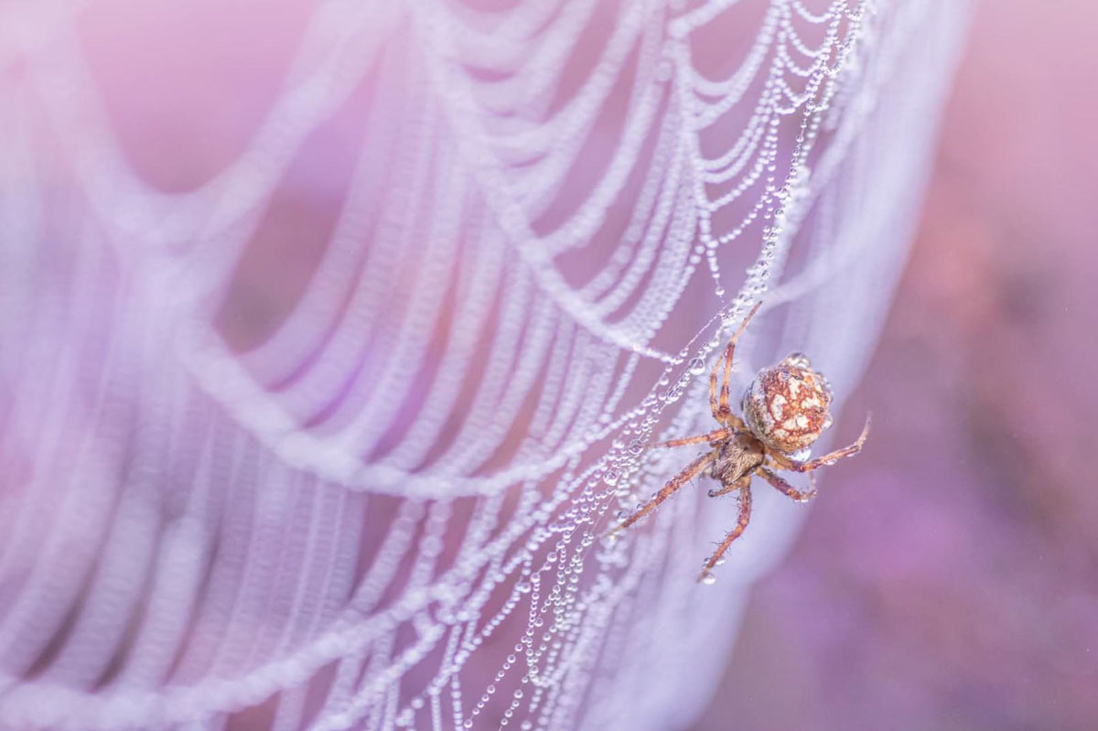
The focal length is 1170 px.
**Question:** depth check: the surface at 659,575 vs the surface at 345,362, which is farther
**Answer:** surface at 659,575

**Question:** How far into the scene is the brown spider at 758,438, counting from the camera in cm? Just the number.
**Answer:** 5.9

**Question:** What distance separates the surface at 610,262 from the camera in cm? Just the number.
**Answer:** 6.0

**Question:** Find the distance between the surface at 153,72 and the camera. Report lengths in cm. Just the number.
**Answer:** 4.2

